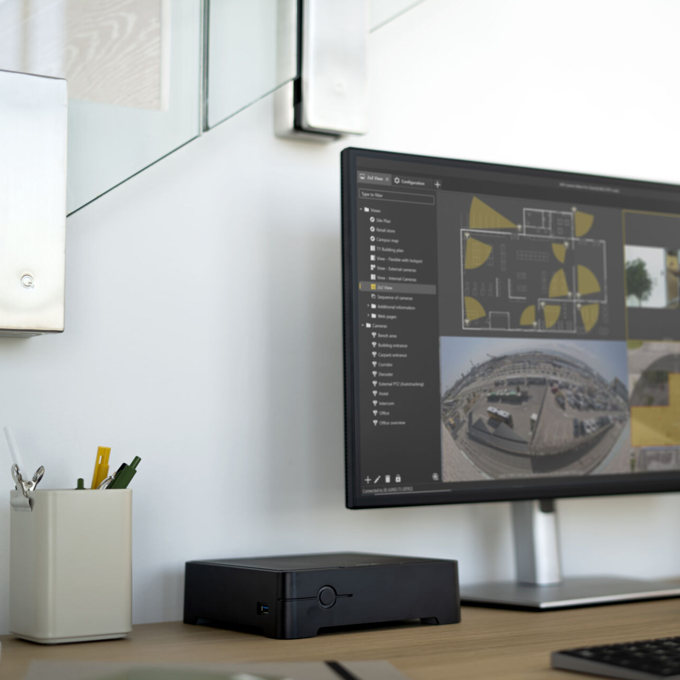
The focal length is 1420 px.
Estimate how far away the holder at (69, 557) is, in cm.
122.4
